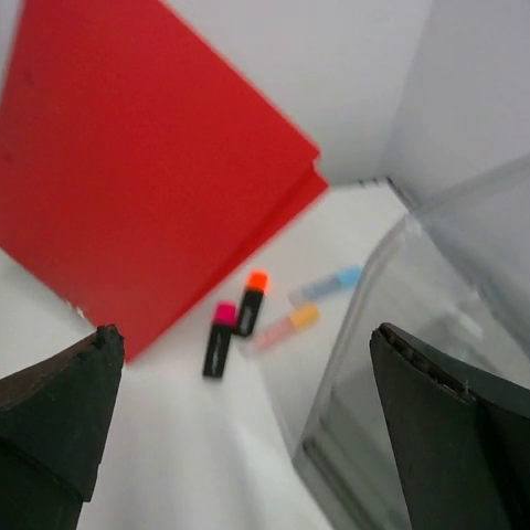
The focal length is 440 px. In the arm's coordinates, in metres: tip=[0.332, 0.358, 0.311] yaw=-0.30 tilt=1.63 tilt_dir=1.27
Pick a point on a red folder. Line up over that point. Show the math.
Red folder: pixel (136, 177)
Spot straight below the gripper: below the image
Gap right in the image: about -0.082 m
Gap up in the image: about 0.203 m
Image right, in the arm's axes = (cos(yaw), sin(yaw)) = (cos(-0.30), sin(-0.30)) = (0.955, -0.296)
Image up, in the arm's axes = (-sin(yaw), cos(yaw)) = (0.296, 0.955)
Move = gap right * image right + gap up * image up = -0.082 * (0.955, -0.296) + 0.203 * (0.296, 0.955) = (-0.018, 0.218) m
Target = tip + move = (0.332, 0.358) + (-0.018, 0.218) = (0.314, 0.576) m
Length of the move = sqrt((-0.018)^2 + 0.218^2) = 0.219 m
Lined up before the move (within 0.02 m)? 0.219 >= 0.02, so no
